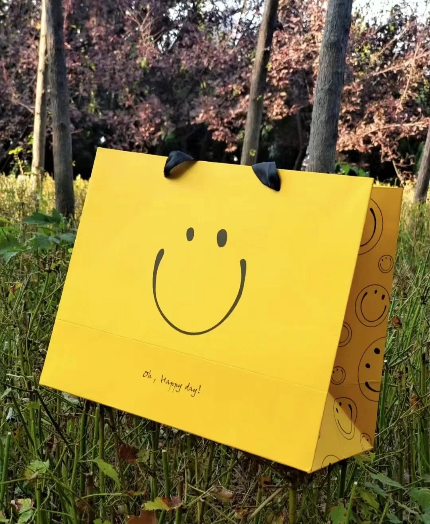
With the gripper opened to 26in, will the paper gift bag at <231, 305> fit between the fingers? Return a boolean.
true
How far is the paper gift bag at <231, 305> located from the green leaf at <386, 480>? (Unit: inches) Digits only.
10.4
